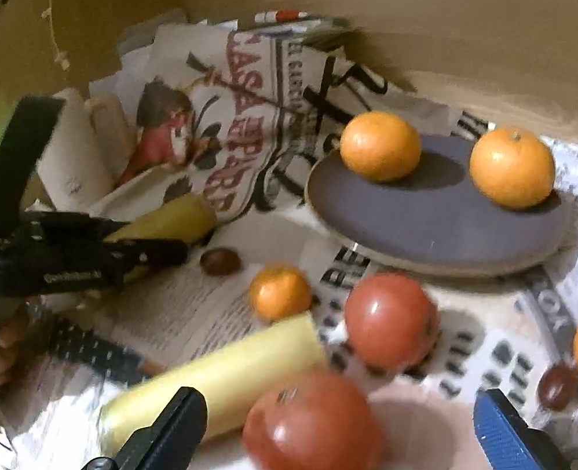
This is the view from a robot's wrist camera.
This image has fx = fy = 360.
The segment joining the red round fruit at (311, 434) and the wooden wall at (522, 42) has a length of 375 mm.
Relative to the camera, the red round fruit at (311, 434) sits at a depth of 100 mm.
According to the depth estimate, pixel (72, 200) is 364 mm from the camera.
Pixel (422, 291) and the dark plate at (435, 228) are 94 mm apart.
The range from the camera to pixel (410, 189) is 269 mm.
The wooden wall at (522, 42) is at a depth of 261 mm.
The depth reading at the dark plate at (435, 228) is 228 mm.
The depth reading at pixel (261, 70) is 326 mm.
